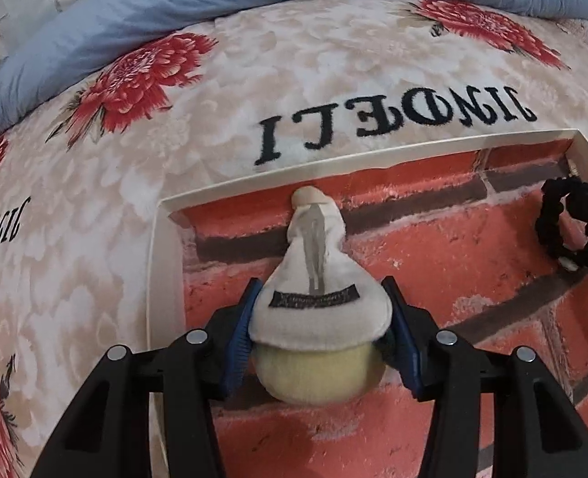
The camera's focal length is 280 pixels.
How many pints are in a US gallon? There are eight pints in a US gallon.
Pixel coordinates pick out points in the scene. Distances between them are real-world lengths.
Tell me how far it is between the point at (332,389) and the point at (249,250). 9.5 centimeters
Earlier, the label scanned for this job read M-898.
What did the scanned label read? M-898
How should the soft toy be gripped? Gently, around its wide part.
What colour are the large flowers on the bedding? The large flowers are red.
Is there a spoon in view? No, there isn't.
What's the length of the vector from the floral blanket located at (184,116) to the brick-patterned box located at (170,216)? 13.5 centimeters
